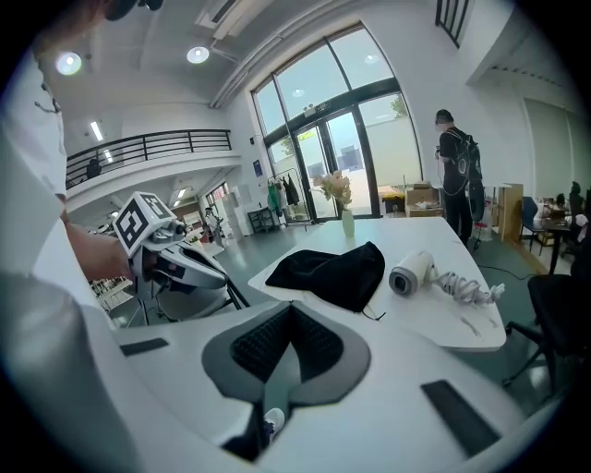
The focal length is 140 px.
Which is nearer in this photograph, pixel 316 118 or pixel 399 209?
pixel 399 209

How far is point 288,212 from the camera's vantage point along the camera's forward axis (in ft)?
13.653

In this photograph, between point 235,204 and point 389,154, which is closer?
point 389,154

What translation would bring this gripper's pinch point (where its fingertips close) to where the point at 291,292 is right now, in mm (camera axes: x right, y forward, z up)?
(2, 275, -121)

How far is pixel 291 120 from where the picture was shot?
292.0 cm

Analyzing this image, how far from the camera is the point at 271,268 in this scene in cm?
54.6

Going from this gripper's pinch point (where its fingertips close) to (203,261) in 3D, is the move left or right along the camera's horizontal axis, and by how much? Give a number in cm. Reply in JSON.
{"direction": "left", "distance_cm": 14.5}

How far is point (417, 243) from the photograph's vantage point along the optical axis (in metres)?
0.406

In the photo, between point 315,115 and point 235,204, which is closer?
point 315,115

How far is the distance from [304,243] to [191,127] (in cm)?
496.8

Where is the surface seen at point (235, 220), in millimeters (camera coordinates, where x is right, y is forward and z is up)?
(-2076, 4756, 417)

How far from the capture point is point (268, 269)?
1.780 ft

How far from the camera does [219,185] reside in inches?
206.06

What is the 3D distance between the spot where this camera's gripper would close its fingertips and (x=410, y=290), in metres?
0.283

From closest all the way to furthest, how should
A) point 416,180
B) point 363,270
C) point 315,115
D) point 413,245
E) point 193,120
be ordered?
point 363,270, point 413,245, point 416,180, point 315,115, point 193,120

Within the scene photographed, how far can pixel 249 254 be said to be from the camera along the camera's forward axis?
295.5 centimetres

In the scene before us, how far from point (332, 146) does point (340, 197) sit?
112.29 inches

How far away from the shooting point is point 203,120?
324.3 cm

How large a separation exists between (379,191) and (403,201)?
608mm

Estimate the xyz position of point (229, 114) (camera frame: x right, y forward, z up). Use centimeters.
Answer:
(-215.3, 363.1, 399.0)

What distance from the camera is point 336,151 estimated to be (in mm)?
2752

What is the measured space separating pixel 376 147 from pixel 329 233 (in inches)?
104.90

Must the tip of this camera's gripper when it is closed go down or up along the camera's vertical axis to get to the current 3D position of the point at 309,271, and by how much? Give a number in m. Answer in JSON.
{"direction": "down", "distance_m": 0.076}

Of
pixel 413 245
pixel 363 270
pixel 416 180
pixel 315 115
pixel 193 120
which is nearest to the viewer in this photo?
pixel 363 270

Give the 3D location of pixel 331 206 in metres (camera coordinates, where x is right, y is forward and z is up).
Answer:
(0.948, 3.311, 0.626)

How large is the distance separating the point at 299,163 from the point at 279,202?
1138mm

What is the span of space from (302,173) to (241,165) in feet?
7.319
